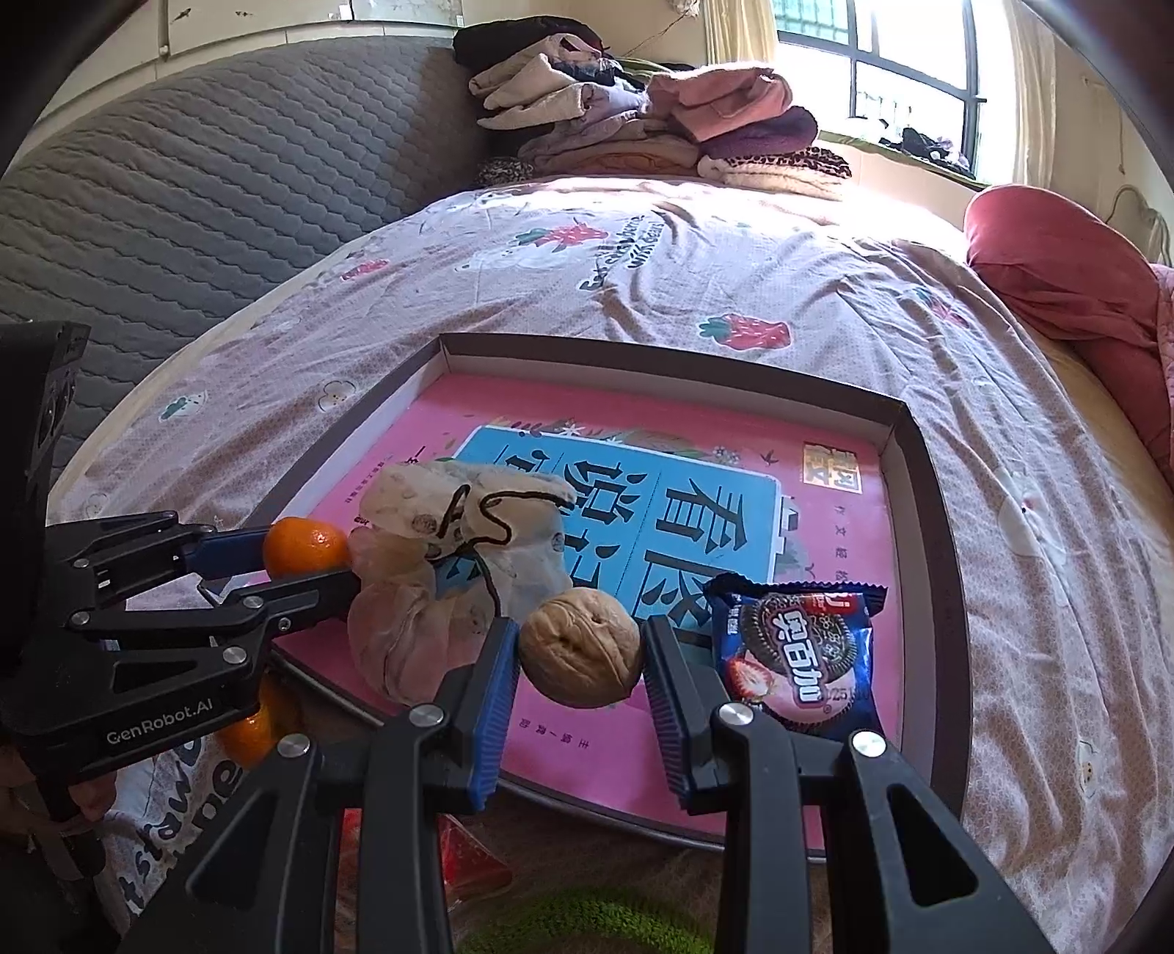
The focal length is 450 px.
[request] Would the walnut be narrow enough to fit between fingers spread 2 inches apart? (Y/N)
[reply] Y.
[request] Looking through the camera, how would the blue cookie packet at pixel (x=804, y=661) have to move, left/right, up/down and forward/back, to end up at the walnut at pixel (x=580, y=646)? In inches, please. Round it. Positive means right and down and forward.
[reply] -3, 0, 0
